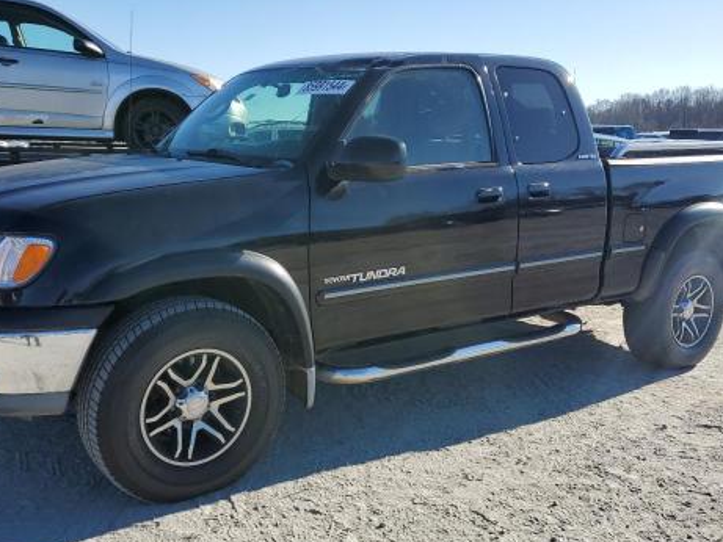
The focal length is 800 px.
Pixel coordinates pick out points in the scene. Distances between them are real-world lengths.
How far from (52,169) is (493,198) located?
2.18 m

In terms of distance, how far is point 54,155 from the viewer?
740cm

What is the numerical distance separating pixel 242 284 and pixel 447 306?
1116 mm

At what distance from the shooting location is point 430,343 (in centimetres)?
541

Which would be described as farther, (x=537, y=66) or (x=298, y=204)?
(x=537, y=66)

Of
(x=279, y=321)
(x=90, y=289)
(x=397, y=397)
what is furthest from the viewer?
(x=397, y=397)

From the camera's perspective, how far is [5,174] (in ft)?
12.3

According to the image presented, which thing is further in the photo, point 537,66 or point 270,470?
point 537,66

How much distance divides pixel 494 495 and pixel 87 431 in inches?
67.3

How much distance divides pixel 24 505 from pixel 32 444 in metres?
0.62

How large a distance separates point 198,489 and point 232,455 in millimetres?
201

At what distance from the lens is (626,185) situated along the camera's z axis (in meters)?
4.82

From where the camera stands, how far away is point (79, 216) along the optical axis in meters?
3.04

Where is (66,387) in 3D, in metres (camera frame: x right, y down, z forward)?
(-1.13, 0.45, 3.05)

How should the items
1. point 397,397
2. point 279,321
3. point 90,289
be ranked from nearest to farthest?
point 90,289 < point 279,321 < point 397,397

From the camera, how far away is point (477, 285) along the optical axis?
4.17m

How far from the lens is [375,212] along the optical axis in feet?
12.3

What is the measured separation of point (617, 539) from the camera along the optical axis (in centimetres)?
309

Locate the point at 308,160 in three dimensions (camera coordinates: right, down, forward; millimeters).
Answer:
(-242, -500, 3648)

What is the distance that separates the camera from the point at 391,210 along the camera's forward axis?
3791 mm

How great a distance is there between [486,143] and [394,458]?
1.72 meters

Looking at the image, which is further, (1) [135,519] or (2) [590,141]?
(2) [590,141]

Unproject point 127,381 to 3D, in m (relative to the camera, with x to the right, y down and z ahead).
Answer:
(-0.90, 0.43, 3.08)
